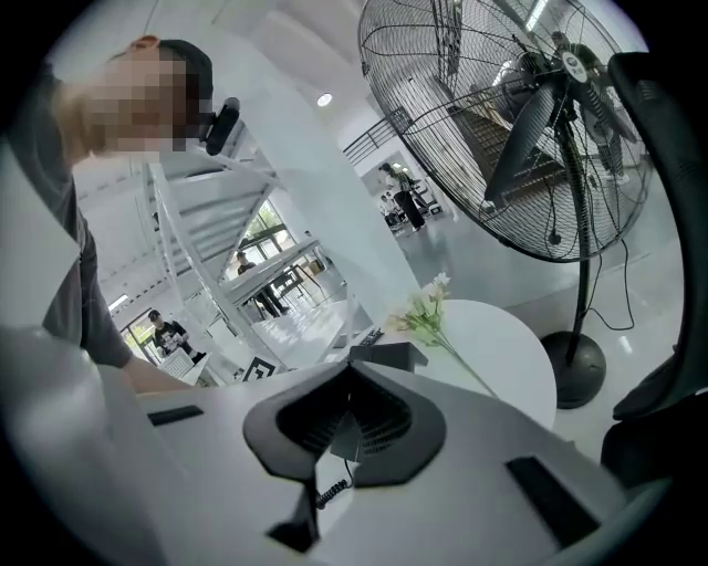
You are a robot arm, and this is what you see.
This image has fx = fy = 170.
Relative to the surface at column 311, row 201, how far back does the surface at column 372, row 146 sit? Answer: 4.037 m.
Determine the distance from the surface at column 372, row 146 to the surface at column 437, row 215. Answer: 3.360 m.
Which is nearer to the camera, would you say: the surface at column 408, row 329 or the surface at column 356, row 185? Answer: The surface at column 408, row 329.
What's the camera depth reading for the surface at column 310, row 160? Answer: 0.551 m.
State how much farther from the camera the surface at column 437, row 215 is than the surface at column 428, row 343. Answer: 3.307 m.
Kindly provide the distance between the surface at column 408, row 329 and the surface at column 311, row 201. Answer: 0.581 m.
